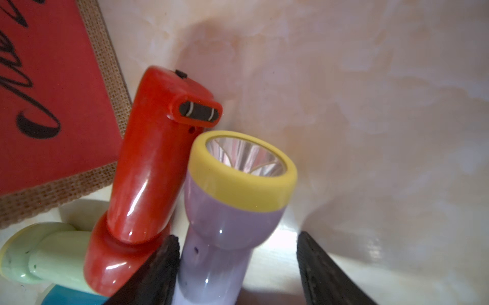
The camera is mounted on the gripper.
The red flashlight at column 148, row 158 appears at a camera distance of 8.1 centimeters.
Relative to the jaws, the side-to-side position of the red flashlight at column 148, row 158 is 4.3 centimeters to the left.
